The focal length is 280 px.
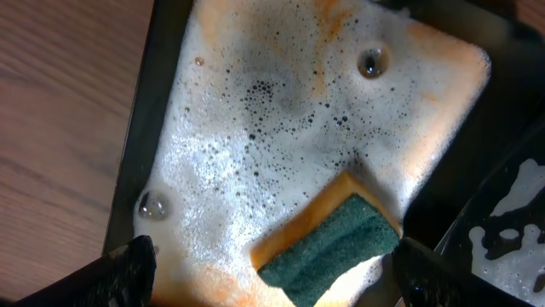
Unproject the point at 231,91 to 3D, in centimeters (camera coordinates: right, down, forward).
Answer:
(-2.7, -3.8, 16.9)

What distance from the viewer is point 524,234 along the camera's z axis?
0.652 feet

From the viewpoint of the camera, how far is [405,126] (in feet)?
0.574

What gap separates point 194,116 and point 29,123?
0.374 ft

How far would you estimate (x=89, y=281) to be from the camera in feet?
0.208

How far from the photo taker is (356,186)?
177mm

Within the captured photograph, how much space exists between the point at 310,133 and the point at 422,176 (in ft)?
0.272

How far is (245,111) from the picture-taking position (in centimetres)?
17.3

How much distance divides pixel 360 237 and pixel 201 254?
11.8 centimetres

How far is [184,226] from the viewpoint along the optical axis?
0.200m

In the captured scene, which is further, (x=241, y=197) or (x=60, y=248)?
(x=60, y=248)

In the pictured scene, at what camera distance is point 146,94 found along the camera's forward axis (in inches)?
5.93

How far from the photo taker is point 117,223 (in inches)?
7.01

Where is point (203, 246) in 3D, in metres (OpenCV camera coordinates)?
(-0.053, 0.069, 0.206)

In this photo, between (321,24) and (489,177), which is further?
(489,177)

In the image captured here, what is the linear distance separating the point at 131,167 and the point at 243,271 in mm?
114

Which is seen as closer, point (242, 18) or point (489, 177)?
point (242, 18)

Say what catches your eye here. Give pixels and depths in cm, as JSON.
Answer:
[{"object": "green sponge", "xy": [335, 243], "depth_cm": 17.4}, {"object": "foamy orange tray", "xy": [255, 128], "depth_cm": 17.7}]
